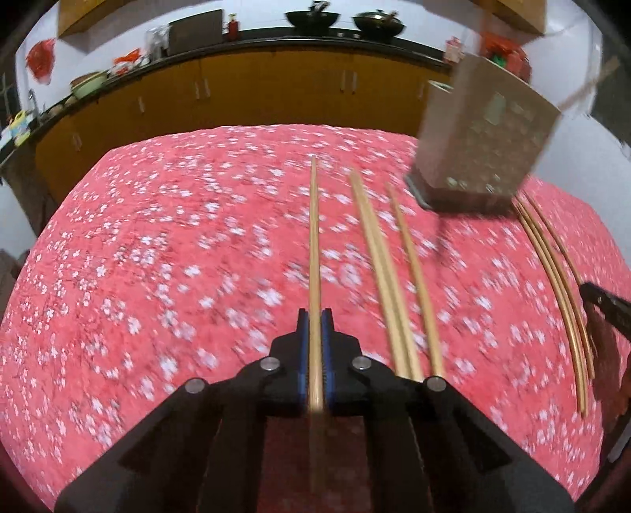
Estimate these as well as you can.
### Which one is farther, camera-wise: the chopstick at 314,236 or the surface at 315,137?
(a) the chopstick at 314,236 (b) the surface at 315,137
b

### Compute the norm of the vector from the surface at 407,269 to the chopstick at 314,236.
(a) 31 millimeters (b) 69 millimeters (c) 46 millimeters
b

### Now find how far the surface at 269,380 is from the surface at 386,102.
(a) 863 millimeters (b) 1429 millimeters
b

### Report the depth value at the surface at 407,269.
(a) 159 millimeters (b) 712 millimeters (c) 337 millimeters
a

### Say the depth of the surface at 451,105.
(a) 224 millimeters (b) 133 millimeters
b

